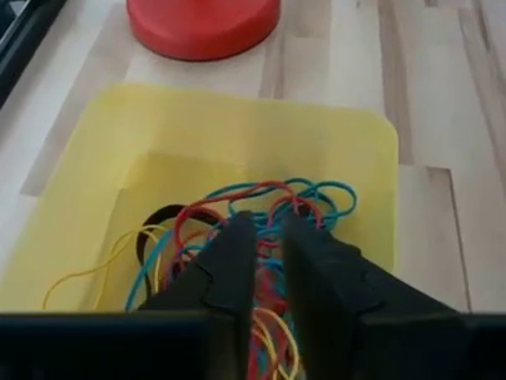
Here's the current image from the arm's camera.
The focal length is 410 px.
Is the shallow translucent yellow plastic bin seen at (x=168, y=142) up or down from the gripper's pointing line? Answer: down
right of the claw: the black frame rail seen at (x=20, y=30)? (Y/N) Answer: N
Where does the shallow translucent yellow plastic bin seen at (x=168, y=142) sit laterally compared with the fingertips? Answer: left by 5.8cm
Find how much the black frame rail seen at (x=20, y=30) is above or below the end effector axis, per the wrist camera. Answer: up by 3.9cm
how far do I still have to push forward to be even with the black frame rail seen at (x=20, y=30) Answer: 30.3cm
